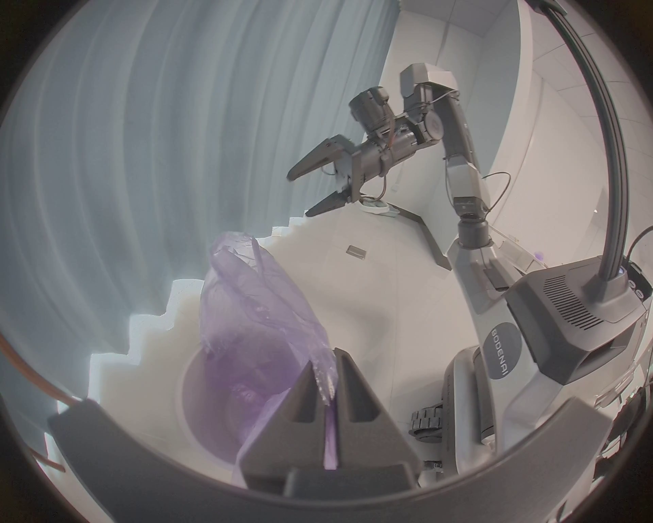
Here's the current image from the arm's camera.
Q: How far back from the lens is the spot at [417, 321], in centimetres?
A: 70.5 cm
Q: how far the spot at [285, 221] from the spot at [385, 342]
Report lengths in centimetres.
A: 80.6 cm
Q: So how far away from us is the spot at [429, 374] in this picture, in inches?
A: 19.4 in
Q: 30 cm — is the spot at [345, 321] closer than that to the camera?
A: no
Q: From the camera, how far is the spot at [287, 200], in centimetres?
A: 92.6 cm
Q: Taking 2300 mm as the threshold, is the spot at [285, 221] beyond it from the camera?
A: no
